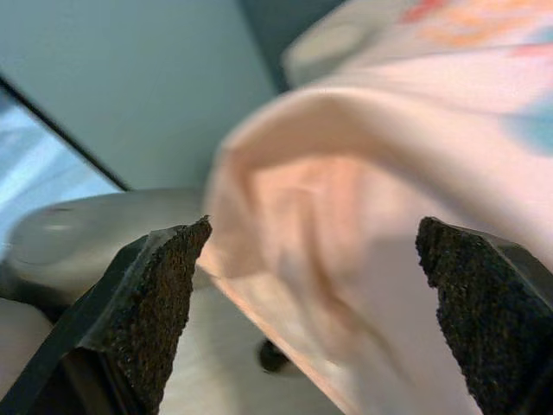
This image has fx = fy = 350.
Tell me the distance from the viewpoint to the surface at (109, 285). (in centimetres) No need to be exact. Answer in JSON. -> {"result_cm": 7}
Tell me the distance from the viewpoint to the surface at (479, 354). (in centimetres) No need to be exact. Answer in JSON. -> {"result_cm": 8}
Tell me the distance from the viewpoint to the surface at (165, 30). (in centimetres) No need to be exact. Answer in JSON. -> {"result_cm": 81}
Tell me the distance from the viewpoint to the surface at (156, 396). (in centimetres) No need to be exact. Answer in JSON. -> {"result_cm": 8}
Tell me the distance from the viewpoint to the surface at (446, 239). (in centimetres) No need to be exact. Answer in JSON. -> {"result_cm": 9}
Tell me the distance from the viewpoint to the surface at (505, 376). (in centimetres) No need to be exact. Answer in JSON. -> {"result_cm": 7}
